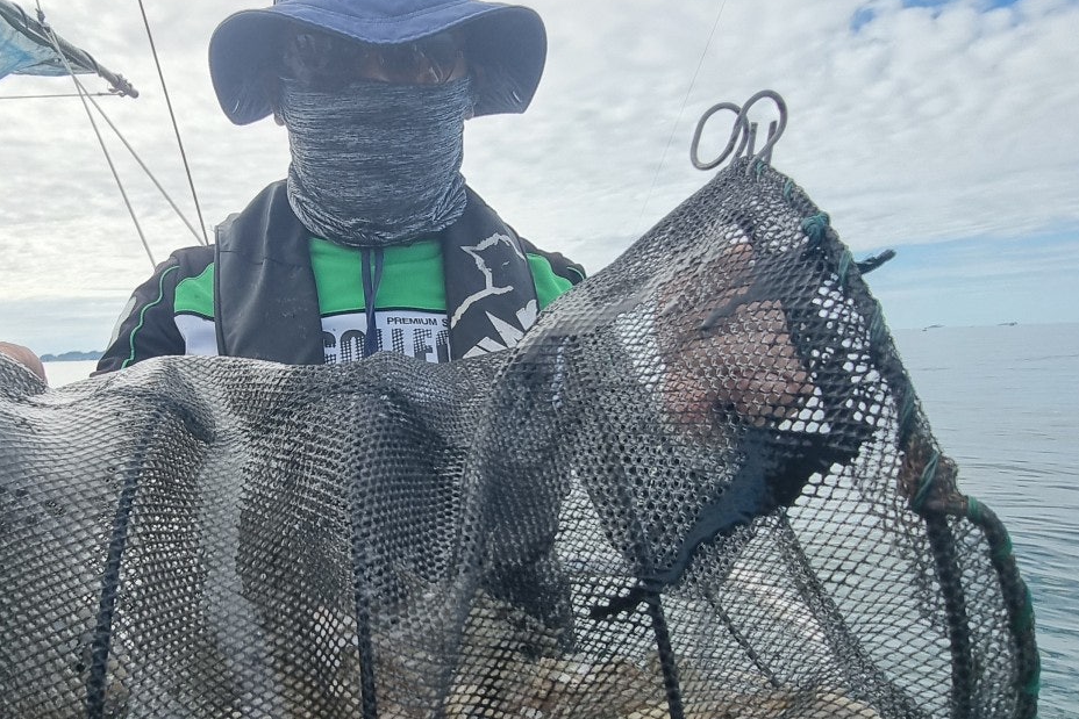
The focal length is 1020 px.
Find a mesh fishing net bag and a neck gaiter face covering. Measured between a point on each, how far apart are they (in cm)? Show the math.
Mesh fishing net bag: pixel (374, 608), depth ≈ 55.8 cm
Neck gaiter face covering: pixel (377, 159), depth ≈ 103.9 cm
Gap across the image ≈ 36.6 cm
Depth gap = 103.9 - 55.8 = 48.1 cm
Straight-line distance = √(gap across the image² + depth gap²) = √(36.6² + 48.1²) = 60.4 cm
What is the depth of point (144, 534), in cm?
56.7
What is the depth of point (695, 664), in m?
0.575
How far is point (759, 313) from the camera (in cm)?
59.0
